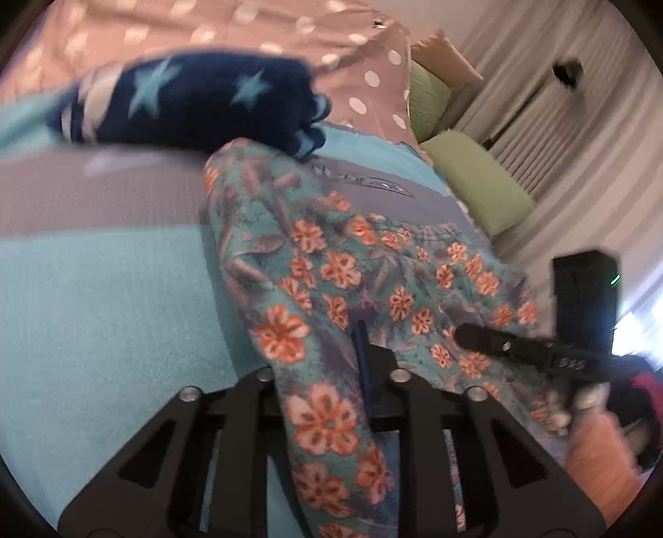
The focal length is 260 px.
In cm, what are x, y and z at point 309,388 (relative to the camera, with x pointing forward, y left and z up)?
(6.7, 0.6, -3.6)

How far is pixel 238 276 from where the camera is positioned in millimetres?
82

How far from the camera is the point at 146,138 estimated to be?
146mm

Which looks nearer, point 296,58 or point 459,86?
point 296,58

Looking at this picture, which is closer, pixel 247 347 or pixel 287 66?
pixel 247 347

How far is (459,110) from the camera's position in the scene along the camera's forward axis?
1.09 metres

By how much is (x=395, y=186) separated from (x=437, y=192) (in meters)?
0.24

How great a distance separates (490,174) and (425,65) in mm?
611

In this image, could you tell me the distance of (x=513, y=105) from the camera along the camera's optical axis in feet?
2.77

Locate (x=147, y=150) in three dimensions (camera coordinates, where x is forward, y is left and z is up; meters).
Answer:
(0.145, 0.143, 0.087)

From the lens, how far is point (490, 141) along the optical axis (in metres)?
0.99

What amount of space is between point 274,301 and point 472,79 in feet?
4.88

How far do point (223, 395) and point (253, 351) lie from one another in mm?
23

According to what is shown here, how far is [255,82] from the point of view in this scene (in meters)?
0.13

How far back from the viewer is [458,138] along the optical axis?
0.97m

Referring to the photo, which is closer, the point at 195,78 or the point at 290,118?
the point at 195,78

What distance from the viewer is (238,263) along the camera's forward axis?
8.3 centimetres
